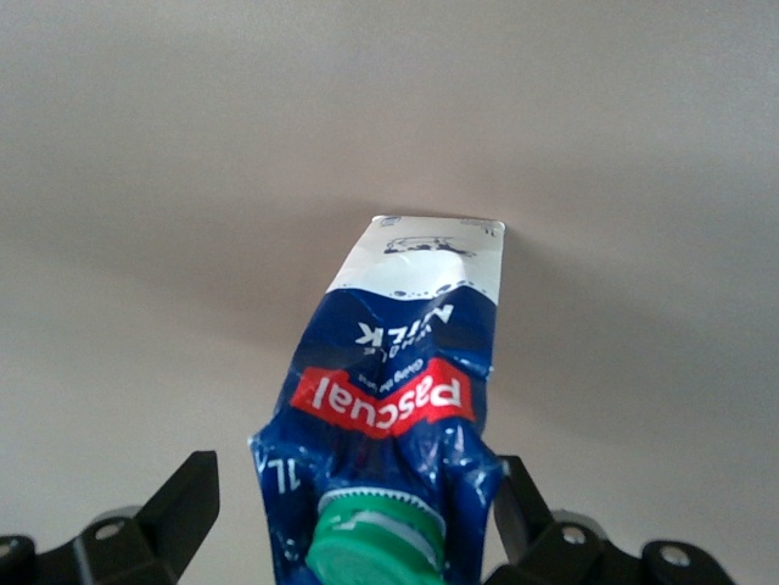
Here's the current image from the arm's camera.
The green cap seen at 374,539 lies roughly 6.8 cm from the fingertips.
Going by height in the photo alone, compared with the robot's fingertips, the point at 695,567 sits lower.
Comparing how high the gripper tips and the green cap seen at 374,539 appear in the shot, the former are higher.
